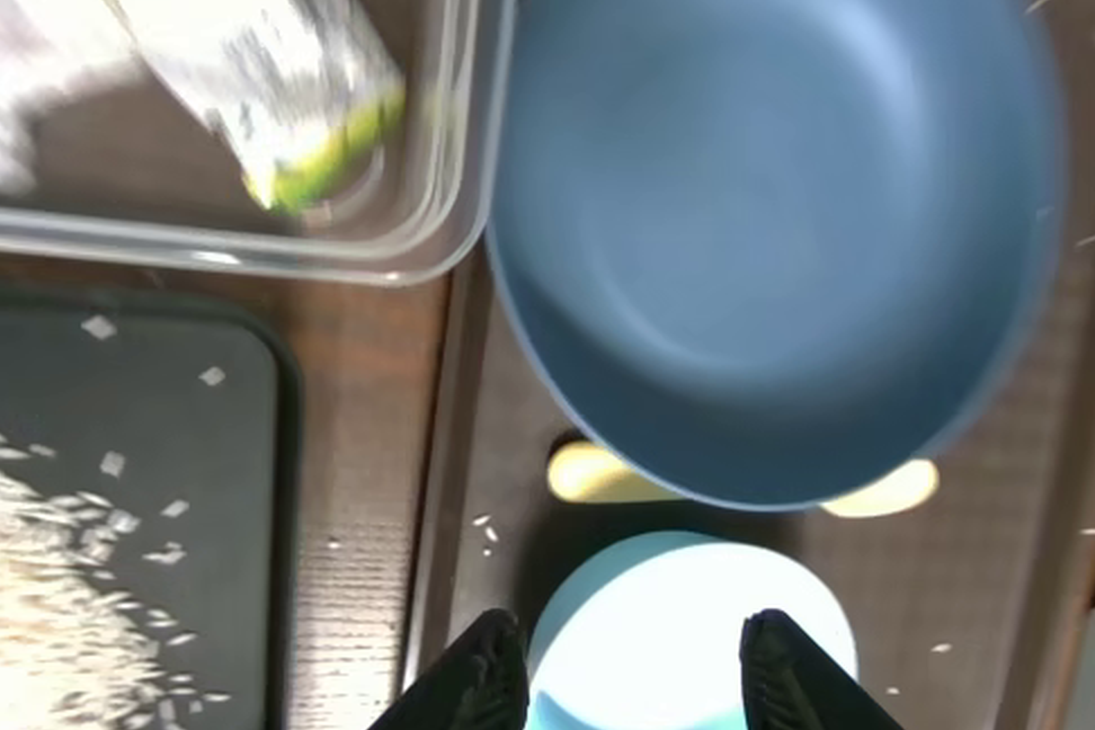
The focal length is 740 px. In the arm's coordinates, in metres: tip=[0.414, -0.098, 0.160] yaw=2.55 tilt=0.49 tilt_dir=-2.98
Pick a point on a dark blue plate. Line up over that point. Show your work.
Dark blue plate: at (780, 206)
Where the gripper would land: (446, 429)
Gap right in the picture ≈ 0.124 m
Gap up in the picture ≈ 0.079 m
Picture right, in the arm's axes = (cos(yaw), sin(yaw)) = (cos(2.55), sin(2.55)) = (-0.830, 0.558)
Picture up, in the arm's axes = (-sin(yaw), cos(yaw)) = (-0.558, -0.830)
Move = gap right × picture right + gap up × picture up = 0.124 × (-0.830, 0.558) + 0.079 × (-0.558, -0.830) = (-0.147, 0.004) m
New position = tip + move = (0.414, -0.098) + (-0.147, 0.004) = (0.267, -0.094) m
Distance to move = √((-0.147)² + 0.004²) = 0.147 m
Lined up to begin with (within 0.02 m)? 0.147 ≥ 0.02, so no
